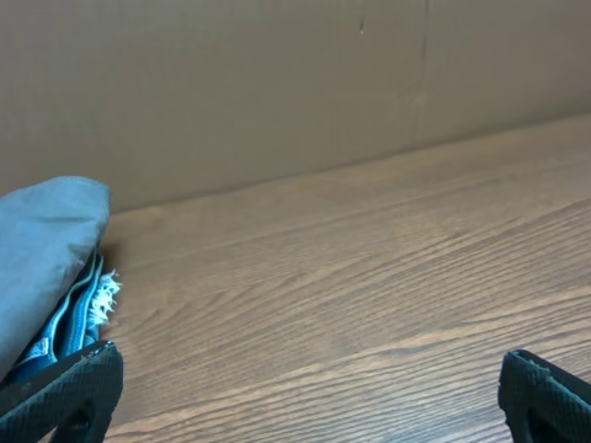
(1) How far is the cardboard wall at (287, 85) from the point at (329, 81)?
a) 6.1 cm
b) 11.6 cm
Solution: a
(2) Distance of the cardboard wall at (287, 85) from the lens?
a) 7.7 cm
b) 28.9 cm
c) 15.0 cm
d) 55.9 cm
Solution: d
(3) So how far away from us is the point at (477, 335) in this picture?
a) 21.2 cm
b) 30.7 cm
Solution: b
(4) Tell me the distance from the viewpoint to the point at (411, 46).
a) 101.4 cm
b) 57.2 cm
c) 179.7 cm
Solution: b
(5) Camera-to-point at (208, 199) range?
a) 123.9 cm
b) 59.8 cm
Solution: b
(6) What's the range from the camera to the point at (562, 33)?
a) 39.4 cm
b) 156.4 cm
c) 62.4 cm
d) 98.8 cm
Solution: c
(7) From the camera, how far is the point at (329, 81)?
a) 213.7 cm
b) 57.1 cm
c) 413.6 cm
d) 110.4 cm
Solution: b
